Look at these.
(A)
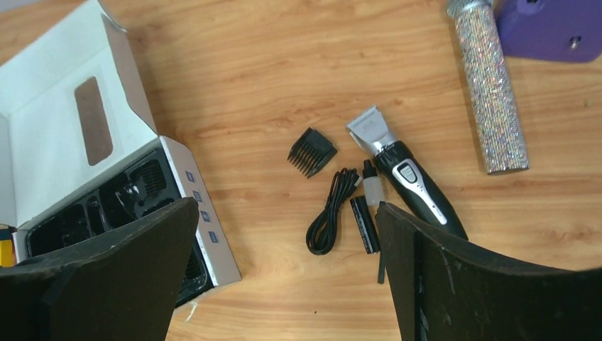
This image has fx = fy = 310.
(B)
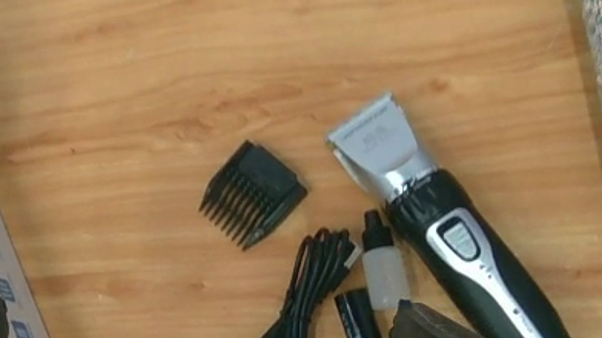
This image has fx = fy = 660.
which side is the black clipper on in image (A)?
right
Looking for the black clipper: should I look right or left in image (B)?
right
